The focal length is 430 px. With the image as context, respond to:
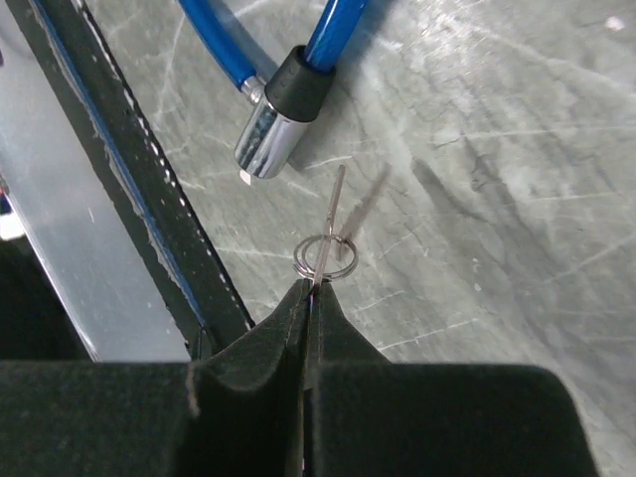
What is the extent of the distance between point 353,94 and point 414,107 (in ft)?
0.10

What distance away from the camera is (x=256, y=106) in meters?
0.18

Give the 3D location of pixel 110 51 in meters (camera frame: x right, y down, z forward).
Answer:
(-0.149, -0.134, 0.310)

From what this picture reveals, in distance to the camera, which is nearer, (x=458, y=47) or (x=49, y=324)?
(x=458, y=47)

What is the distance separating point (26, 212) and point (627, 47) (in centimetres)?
77.5

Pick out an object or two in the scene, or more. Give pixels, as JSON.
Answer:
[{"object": "small silver key", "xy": [331, 214]}, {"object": "ring", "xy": [326, 259]}]

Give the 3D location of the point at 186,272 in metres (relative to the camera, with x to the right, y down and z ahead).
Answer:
(-0.106, 0.027, 0.349)

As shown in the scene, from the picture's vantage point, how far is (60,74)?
37.4 centimetres

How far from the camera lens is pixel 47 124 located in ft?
1.47

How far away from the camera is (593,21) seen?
0.372 feet

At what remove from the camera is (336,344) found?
0.09 metres

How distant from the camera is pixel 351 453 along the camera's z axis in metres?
0.03

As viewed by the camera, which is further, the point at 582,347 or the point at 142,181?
the point at 142,181

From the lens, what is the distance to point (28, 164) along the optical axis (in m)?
0.56

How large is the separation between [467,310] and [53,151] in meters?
0.47

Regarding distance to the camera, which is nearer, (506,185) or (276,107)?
(506,185)

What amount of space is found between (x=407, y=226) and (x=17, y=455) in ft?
0.54

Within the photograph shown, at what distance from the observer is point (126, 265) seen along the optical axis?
17.11 inches
